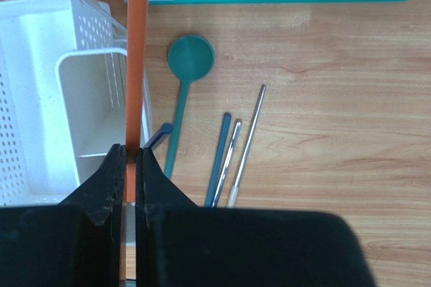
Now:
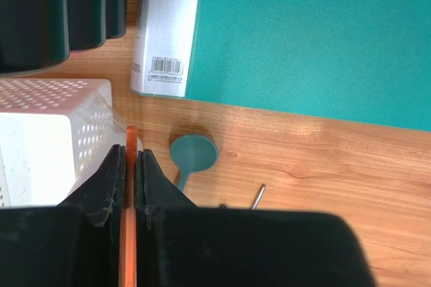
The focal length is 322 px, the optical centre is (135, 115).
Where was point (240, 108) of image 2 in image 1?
[230, 7]
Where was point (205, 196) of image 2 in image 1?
[208, 107]
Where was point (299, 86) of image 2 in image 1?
out of view
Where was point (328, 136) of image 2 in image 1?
[319, 23]
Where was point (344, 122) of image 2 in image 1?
[331, 6]
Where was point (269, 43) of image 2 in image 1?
out of view
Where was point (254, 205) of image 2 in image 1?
[256, 111]
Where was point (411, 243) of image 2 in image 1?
[420, 126]
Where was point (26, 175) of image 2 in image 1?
[36, 111]
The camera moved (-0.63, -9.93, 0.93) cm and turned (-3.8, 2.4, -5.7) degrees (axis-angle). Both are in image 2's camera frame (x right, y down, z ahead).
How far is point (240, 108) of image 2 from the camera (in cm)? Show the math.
In image 1: (230, 7)
Lens distortion: small
Without the rotation = (230, 7) rotated by (3.8, -2.4, 5.7) degrees = (229, -6)
Disparity in y = -6 - 108 = -114 px
Pixels from centre = -6 - 115 = -121 px
Depth = (focal length * move down - pixels from centre * move ahead) / disparity = (322 * (-9.93) - (-121) * 0.93) / (-114) = (-3197.46 - (-112.53)) / (-114) = -3084.93 / (-114) = 27.1 cm
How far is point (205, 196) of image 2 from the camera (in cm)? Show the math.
In image 1: (208, 107)
Lens distortion: small
Without the rotation = (208, 107) rotated by (3.8, -2.4, 5.7) degrees = (196, 92)
Disparity in y = 92 - 196 = -104 px
Pixels from centre = 92 - 115 = -23 px
Depth = (focal length * move down - pixels from centre * move ahead) / disparity = (322 * (-9.93) - (-23) * 0.93) / (-104) = (-3197.46 - (-21.39)) / (-104) = -3176.07 / (-104) = 30.5 cm
